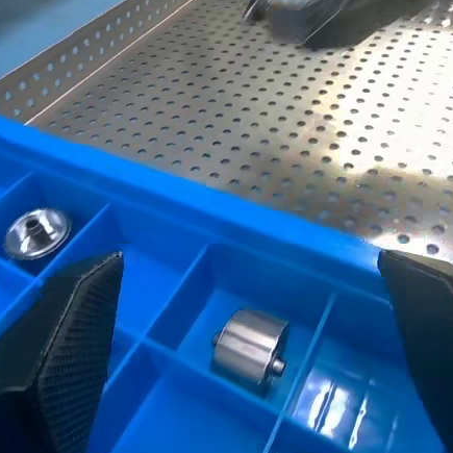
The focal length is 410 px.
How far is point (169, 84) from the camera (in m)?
0.35
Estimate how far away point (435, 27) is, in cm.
37.6
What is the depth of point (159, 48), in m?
0.40
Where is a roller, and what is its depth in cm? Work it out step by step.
Pixel: (248, 346)
Edges: (222, 330), (286, 365)
Apparent span = √((286 - 222)² + (365 - 330)²) = 73 px
True span ≈ 2.7 cm
Distance from the camera = focal length · true span / apparent span = 410 · 2.7 / 73 = 15.2 cm
